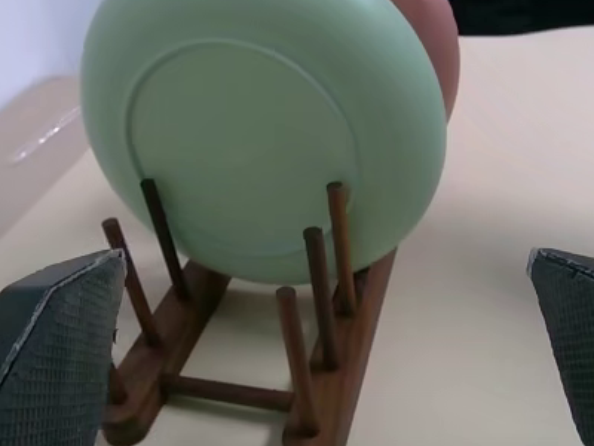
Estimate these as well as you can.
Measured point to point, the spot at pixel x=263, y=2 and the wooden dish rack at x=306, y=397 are 16 centimeters apart.
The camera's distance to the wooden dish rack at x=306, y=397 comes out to 23 centimeters.
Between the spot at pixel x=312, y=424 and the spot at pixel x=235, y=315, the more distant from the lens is the spot at pixel x=235, y=315.
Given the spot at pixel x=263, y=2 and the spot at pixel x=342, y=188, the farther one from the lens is the spot at pixel x=342, y=188.
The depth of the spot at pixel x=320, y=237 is 28 centimeters.
